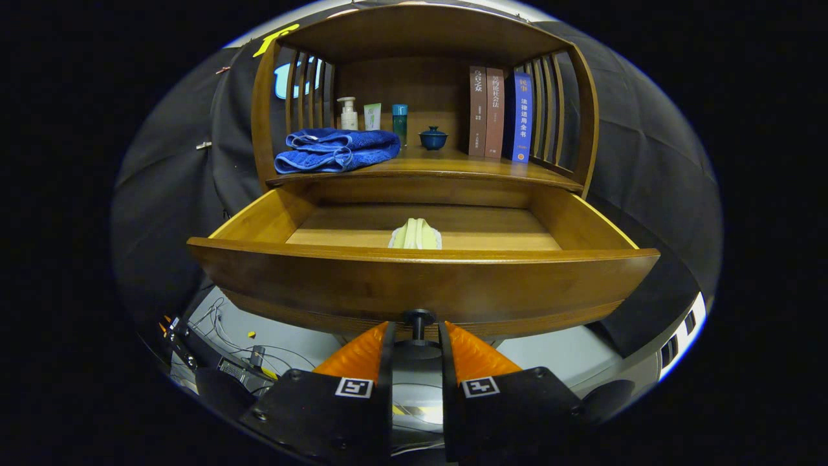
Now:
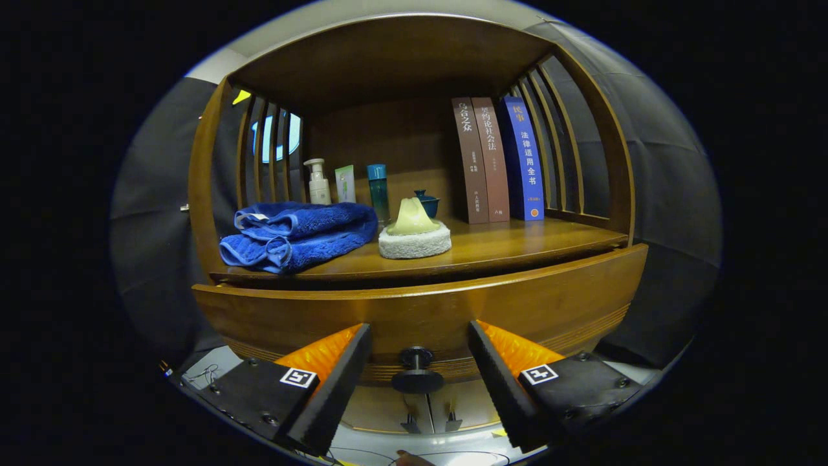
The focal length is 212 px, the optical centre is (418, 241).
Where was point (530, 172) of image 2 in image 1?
[522, 128]
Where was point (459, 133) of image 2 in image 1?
[471, 91]
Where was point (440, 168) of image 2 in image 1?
[451, 112]
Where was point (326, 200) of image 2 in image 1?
[355, 128]
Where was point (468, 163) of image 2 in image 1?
[474, 113]
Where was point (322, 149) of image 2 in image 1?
[351, 89]
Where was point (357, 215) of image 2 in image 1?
[388, 139]
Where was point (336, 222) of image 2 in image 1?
[375, 142]
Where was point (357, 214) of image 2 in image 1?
[388, 138]
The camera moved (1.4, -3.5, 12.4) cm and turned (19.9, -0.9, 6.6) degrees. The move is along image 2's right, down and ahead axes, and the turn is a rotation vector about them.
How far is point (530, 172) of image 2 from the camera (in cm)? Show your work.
In image 1: (522, 128)
Lens distortion: too large to triangulate
Estimated depth ~ 30.2 cm
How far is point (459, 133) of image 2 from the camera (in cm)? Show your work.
In image 1: (471, 91)
Lens distortion: too large to triangulate
Estimated depth ~ 30.7 cm
